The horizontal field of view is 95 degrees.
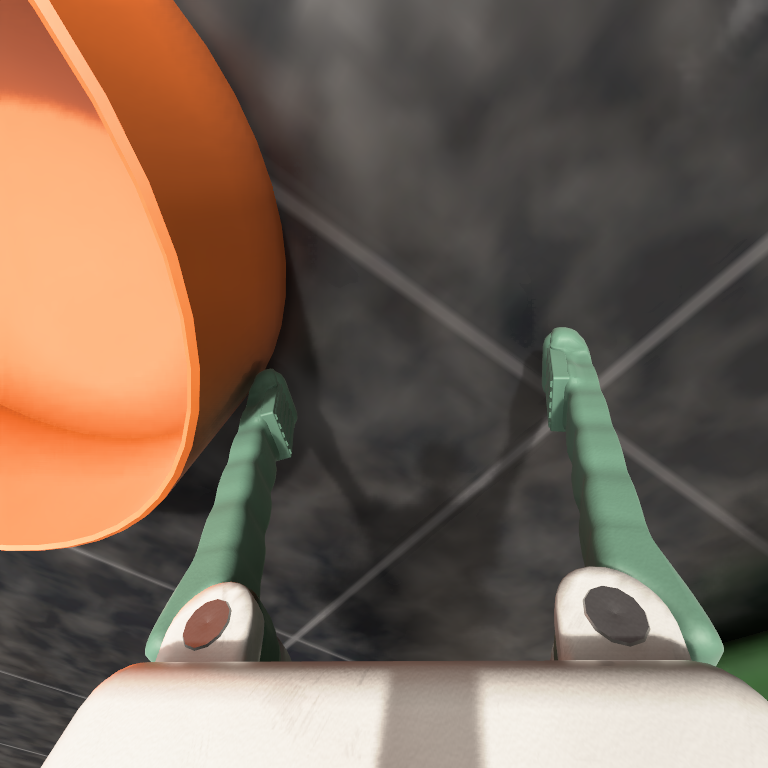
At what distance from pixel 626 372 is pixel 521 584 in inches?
7.88

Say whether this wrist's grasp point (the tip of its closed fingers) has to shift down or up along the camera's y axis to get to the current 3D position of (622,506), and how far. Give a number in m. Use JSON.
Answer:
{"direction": "down", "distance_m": 0.031}

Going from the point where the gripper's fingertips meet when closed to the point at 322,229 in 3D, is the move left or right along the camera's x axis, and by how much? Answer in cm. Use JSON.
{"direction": "left", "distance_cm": 4.2}

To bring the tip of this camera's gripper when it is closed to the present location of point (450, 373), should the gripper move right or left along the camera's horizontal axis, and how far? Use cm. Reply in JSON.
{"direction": "right", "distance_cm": 2.5}

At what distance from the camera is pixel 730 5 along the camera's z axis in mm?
121

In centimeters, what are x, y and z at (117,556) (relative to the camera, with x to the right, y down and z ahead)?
(-23.9, 15.5, 31.2)

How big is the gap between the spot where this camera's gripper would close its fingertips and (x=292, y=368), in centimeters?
7.3

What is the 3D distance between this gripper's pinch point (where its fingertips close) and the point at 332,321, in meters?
0.053

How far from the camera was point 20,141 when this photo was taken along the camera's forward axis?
0.504 ft

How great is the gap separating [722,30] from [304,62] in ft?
0.500

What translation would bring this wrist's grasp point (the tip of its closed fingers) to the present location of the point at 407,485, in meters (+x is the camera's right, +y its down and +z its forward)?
(0.003, 0.074, 0.068)

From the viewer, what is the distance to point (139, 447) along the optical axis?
8.85 inches

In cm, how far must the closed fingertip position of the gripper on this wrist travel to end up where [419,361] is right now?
2.3

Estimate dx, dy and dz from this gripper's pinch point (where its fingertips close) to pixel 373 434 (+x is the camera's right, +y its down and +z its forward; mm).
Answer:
(-20, 36, 48)

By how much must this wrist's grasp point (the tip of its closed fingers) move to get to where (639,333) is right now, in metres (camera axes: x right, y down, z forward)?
(0.119, -0.023, 0.003)

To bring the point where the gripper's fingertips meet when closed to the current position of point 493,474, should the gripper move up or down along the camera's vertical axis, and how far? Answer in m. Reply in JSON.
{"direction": "down", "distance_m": 0.064}

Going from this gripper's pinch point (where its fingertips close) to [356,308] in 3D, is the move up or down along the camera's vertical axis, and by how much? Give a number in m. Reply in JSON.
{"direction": "up", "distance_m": 0.037}

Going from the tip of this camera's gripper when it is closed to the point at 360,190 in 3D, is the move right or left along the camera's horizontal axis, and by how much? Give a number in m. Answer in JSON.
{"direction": "left", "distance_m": 0.024}

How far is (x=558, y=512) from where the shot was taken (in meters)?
0.246

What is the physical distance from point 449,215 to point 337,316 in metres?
0.074
